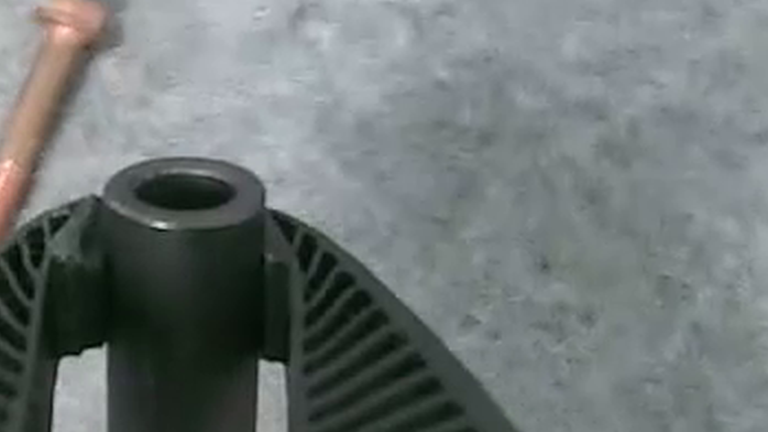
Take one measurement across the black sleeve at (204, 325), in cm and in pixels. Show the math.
Physical size ≈ 1.9 cm
Edge pixels: (106, 325), (265, 325)
Size in pixels = 265 - 106 = 159 px
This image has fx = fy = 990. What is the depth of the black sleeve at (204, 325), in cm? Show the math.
Distance = focal length * physical size / size in pixels = 990 * 1.9 / 159 = 11.8 cm
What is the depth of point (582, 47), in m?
0.24
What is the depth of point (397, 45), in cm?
24.5
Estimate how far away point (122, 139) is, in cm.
24.7
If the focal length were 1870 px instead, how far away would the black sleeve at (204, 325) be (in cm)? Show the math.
Distance = focal length * physical size / size in pixels = 1870 * 1.9 / 159 = 22.3 cm
